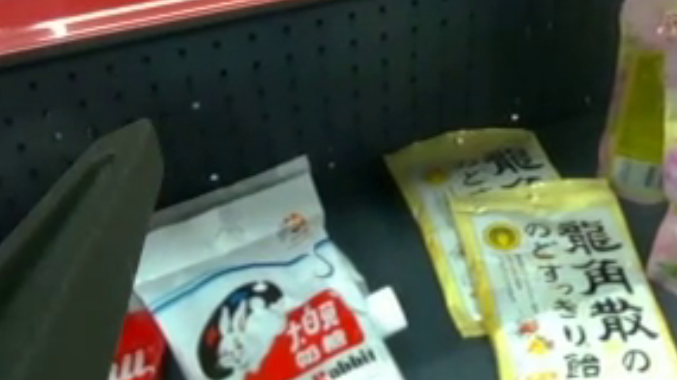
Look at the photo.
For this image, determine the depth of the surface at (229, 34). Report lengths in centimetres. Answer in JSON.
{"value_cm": 56}

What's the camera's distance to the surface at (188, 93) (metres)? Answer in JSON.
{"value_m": 0.58}

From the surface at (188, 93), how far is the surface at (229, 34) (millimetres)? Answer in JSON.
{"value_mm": 55}

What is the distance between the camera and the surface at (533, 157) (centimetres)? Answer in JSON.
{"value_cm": 65}

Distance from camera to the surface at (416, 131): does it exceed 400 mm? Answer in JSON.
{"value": true}

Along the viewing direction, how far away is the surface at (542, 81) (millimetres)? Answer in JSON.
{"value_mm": 678}

